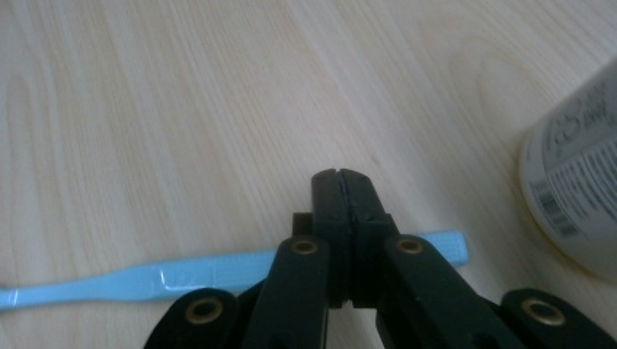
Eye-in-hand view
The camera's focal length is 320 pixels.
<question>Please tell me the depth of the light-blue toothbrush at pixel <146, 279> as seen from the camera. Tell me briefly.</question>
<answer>Roughly 4.2 in from the viewpoint.</answer>
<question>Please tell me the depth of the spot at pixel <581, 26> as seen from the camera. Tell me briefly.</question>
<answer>Roughly 5.6 in from the viewpoint.</answer>
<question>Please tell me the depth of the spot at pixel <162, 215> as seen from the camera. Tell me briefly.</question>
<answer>Roughly 4.6 in from the viewpoint.</answer>
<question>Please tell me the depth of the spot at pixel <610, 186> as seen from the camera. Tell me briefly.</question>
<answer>Roughly 3.2 in from the viewpoint.</answer>
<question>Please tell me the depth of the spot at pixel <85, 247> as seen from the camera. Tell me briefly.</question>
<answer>Roughly 4.4 in from the viewpoint.</answer>
